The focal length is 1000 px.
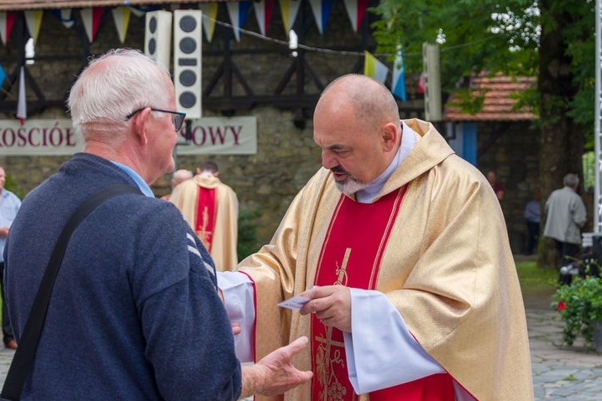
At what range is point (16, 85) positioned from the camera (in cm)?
2079

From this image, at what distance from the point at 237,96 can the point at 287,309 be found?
52.9 ft

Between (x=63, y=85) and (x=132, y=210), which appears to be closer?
(x=132, y=210)

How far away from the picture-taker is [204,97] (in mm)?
19384

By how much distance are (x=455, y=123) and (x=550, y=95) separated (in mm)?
6397

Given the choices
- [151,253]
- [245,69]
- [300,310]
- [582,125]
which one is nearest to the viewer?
[151,253]

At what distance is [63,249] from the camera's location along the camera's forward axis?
204cm

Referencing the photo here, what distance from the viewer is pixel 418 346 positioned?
284 cm

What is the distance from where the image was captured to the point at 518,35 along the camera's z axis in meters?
14.0

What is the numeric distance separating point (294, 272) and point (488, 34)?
11412mm

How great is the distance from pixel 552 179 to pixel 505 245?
12.6 m

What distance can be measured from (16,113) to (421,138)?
18522mm

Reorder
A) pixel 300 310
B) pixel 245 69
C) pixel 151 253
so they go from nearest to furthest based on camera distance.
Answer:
pixel 151 253
pixel 300 310
pixel 245 69

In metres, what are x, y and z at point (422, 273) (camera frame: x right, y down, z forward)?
(0.35, 0.21, 2.90)

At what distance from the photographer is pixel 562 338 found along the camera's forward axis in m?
9.22

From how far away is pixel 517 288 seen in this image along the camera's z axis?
3058 millimetres

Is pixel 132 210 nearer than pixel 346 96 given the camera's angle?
Yes

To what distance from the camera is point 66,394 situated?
6.66 feet

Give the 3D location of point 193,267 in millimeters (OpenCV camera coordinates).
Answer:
(-223, 138, 2071)

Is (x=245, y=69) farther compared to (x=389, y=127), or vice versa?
(x=245, y=69)

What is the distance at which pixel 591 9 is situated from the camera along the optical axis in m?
12.7

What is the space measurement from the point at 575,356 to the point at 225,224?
4.60 m

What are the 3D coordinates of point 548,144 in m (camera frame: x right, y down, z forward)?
(3.71, -0.84, 14.95)
